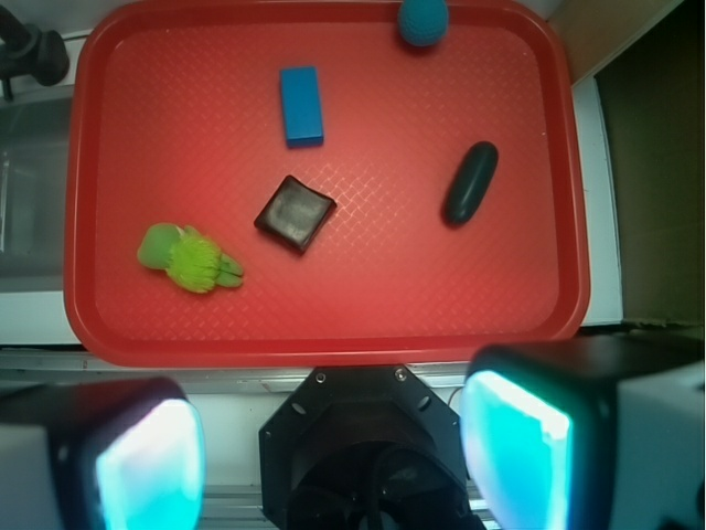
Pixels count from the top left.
Compute the norm of the vector from the red tray at (330, 321) to the point at (173, 187). approx 16.1cm
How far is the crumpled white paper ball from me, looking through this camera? I don't see the crumpled white paper ball anywhere in the frame.
Depth estimate for the point at (218, 389), please. That's 27.3cm.
Find the green animal. Give the pixel, then the depth in cm. (184, 257), 24.4cm
How far back from the lens is the point at (203, 384)? 27.3cm or so.
Where in the image do you see the blue block, and how far from the camera (in cm)? (300, 107), 27.6cm
Distance from camera to the blue knitted ball: does it exceed 50cm? No
